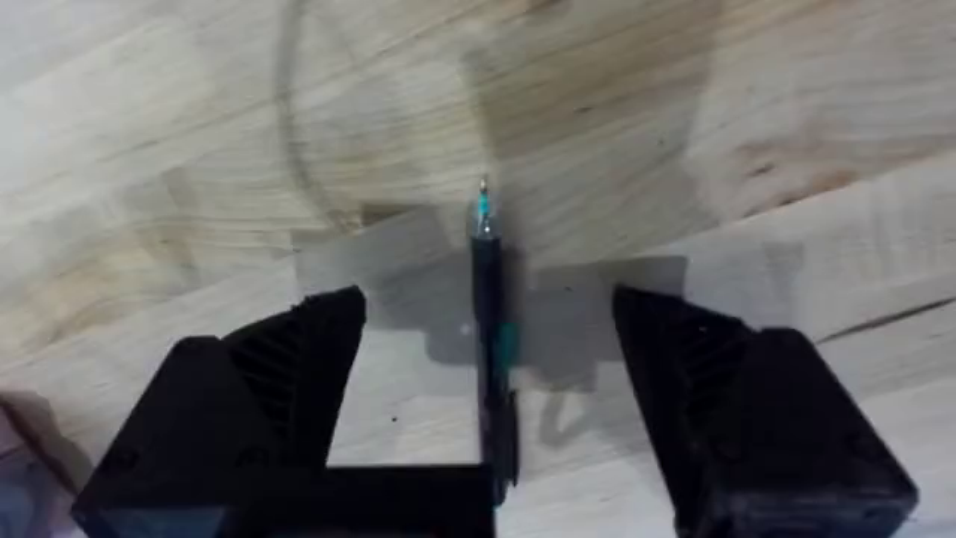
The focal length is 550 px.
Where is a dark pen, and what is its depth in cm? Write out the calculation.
Pixel: (496, 331)
Edge pixels: (478, 343), (513, 340)
Apparent size = √((513 − 478)² + (343 − 340)²) = 35 px
Physical size ≈ 1.4 cm
Distance from the camera = focal length × physical size / apparent size = 550 × 1.4 / 35 = 22.0 cm
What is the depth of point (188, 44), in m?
0.185
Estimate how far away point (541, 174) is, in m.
0.192
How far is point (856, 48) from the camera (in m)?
0.170
